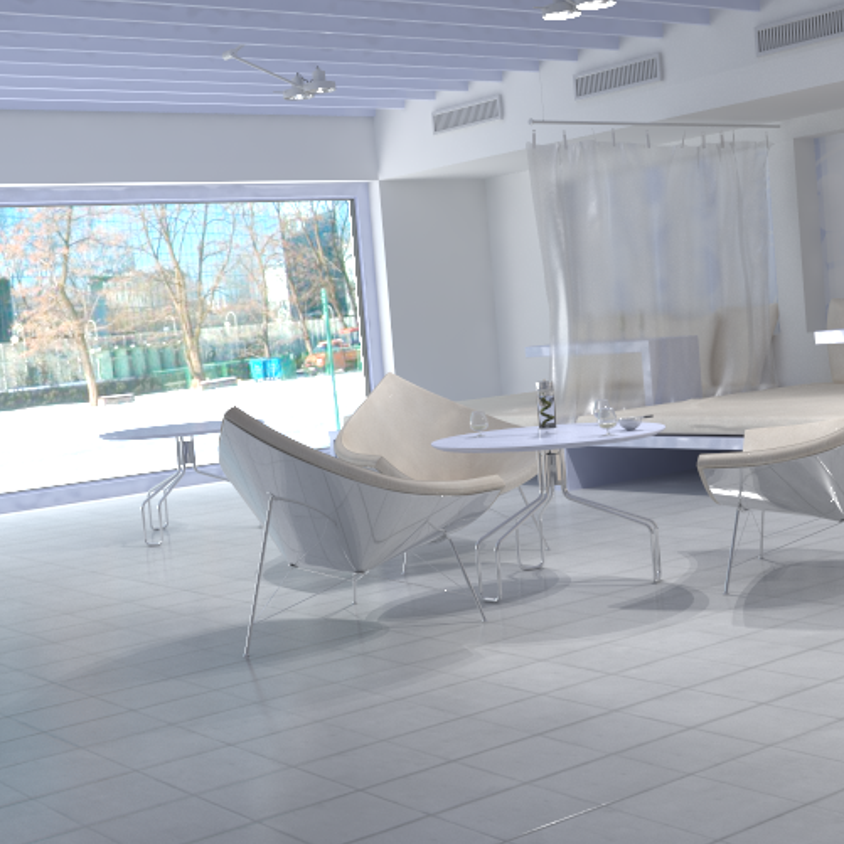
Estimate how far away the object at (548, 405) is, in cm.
529.8
